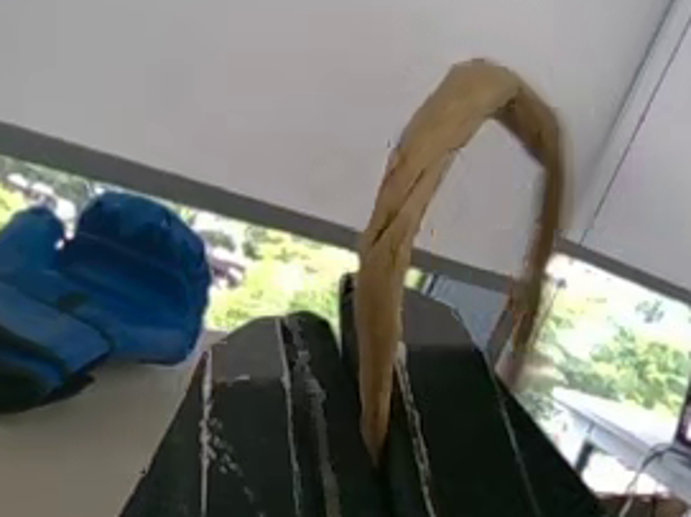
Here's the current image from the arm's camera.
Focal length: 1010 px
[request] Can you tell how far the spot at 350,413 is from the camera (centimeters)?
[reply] 7.2 cm, roughly.
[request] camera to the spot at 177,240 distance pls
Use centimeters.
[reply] Its depth is about 72.9 cm.
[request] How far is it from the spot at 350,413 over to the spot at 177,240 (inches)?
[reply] My estimate is 26.3 in.
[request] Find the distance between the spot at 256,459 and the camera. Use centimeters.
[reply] About 6.6 cm from the camera.
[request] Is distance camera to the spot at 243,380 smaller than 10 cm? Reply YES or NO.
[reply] YES.
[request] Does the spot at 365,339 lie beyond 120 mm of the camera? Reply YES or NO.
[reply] NO.
